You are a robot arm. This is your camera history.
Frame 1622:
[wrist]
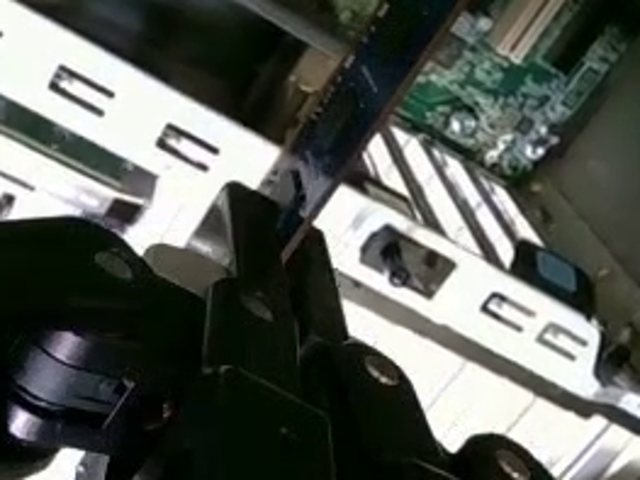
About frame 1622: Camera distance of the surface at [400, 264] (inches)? Approx. 7.7 inches.
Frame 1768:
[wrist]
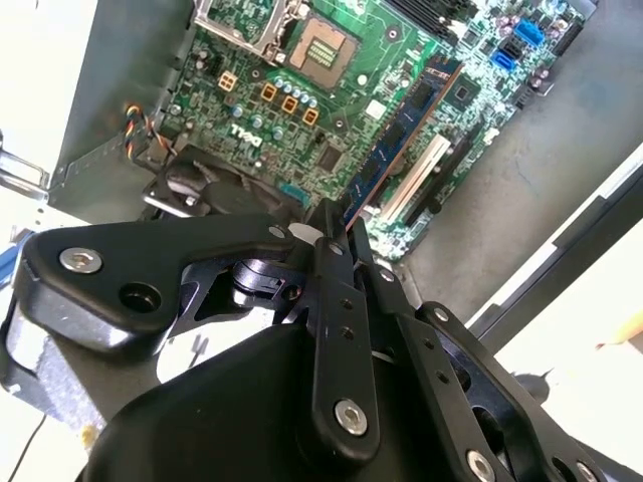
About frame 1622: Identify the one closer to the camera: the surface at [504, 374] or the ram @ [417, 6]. The ram @ [417, 6].
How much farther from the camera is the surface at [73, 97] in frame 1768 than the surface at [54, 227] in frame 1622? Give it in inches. 2.5 inches.
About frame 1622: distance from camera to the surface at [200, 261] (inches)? Approx. 5.2 inches.
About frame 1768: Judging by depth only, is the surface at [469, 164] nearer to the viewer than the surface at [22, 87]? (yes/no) No.
